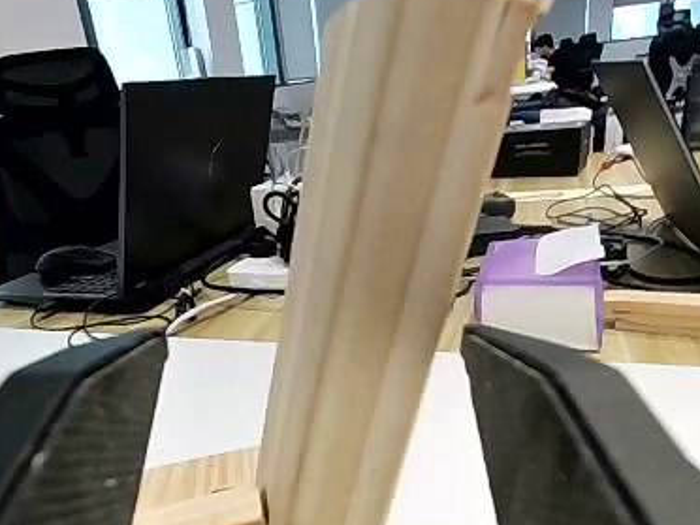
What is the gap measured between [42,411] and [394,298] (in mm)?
52

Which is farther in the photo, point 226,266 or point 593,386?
point 226,266

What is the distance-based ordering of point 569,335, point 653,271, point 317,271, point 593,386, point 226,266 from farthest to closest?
point 226,266
point 653,271
point 569,335
point 317,271
point 593,386

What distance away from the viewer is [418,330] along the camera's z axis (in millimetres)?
94

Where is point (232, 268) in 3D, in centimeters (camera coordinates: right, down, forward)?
(-14.9, 0.8, 71.4)

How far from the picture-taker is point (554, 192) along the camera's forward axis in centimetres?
101.7

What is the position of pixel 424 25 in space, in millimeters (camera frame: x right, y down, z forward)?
(10, -33, 84)

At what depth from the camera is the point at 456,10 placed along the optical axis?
0.08m

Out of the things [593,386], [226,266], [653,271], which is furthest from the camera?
[226,266]

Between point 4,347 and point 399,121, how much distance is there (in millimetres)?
620

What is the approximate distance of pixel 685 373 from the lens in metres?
0.42

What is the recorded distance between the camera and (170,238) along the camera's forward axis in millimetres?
705

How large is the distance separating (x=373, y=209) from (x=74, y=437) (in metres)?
0.05

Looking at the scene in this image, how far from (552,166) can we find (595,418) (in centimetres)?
122.5

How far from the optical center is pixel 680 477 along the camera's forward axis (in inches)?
2.38

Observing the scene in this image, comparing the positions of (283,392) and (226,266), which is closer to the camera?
(283,392)

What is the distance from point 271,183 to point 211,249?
126 mm

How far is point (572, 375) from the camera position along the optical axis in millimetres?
75

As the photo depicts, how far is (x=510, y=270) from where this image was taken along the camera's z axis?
1.660 feet

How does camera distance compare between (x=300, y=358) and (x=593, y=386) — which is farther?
(x=300, y=358)

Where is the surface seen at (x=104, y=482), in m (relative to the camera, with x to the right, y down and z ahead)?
(-0.033, 0.029, 0.072)

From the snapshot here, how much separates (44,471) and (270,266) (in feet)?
2.15

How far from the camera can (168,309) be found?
64.6cm
